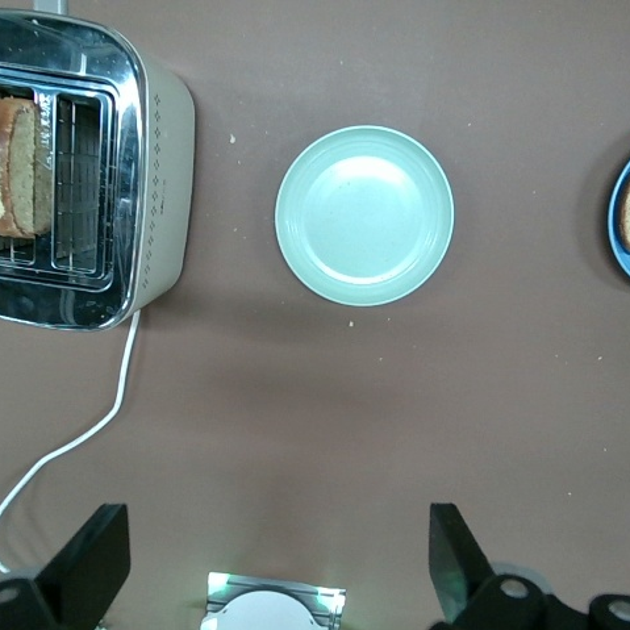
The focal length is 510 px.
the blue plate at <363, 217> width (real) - 19.9 centimeters
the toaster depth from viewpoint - 39.9 centimeters
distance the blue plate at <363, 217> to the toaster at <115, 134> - 28.5 centimeters
